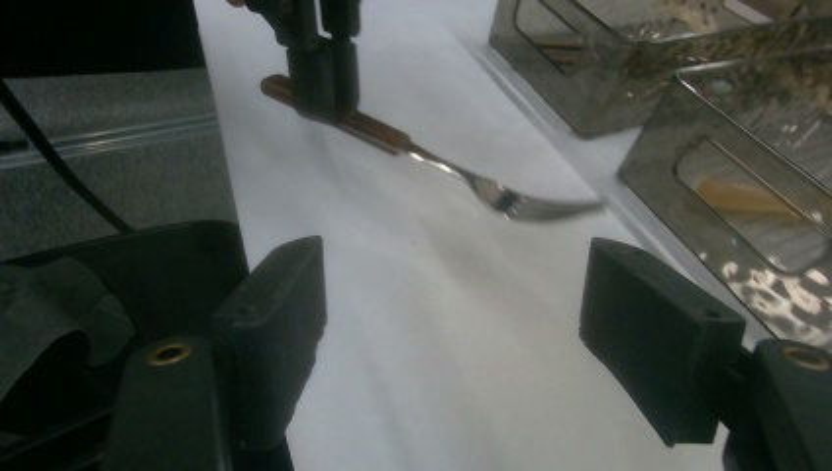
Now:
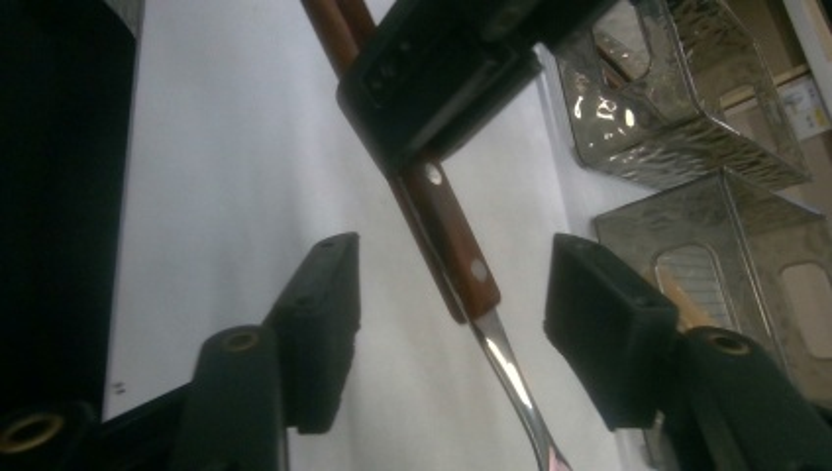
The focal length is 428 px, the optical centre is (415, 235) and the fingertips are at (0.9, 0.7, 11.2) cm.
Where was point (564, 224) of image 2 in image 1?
[587, 191]
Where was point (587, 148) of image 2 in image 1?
[580, 123]
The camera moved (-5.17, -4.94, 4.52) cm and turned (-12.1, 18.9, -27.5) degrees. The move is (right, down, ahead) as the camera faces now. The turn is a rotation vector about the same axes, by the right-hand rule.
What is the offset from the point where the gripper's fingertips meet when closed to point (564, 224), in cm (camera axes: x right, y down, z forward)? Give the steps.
Match in image 1: (587, 191)
Lens distortion: small
Without the rotation = (587, 191) rotated by (12.1, -18.9, 27.5) degrees = (466, 155)
Parallax in x = 466 − 564 = -98 px
Pixels from centre = 466 − 415 = 51 px
Depth = (focal length × move right − pixels from centre × move ahead) / parallax = (428 × (-5.17) − 51 × 4.52) / (-98) = (-2212.76 − 230.52) / (-98) = -2443.28 / (-98) = 24.9 cm
Right of the camera = (x − centre x) × depth / focal length = (564 − 415) × 24.9 / 428 = 8.7 cm
Down from the camera = (y − centre y) × depth / focal length = (224 − 235) × 24.9 / 428 = -0.6 cm
From the fingertips = (right, down, depth) − fingertips = (8.7, -0.6, 24.9) − (0.9, 0.7, 11.2) = (7.8, -1.3, 13.7) cm
Between the fingers? no
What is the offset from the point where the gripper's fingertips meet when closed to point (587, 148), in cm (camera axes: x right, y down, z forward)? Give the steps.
Match in image 1: (580, 123)
Lens distortion: small
Without the rotation = (580, 123) rotated by (12.1, -18.9, 27.5) degrees = (493, 94)
Parallax in x = 493 − 587 = -94 px
Pixels from centre = 493 − 415 = 78 px
Depth = (focal length × move right − pixels from centre × move ahead) / parallax = (428 × (-5.17) − 78 × 4.52) / (-94) = (-2212.76 − 352.56) / (-94) = -2565.32 / (-94) = 27.3 cm
Right of the camera = (x − centre x) × depth / focal length = (587 − 415) × 27.3 / 428 = 11.0 cm
Down from the camera = (y − centre y) × depth / focal length = (148 − 235) × 27.3 / 428 = -5.5 cm
From the fingertips = (right, down, depth) − fingertips = (11.0, -5.5, 27.3) − (0.9, 0.7, 11.2) = (10.1, -6.2, 16.1) cm
Between the fingers? no
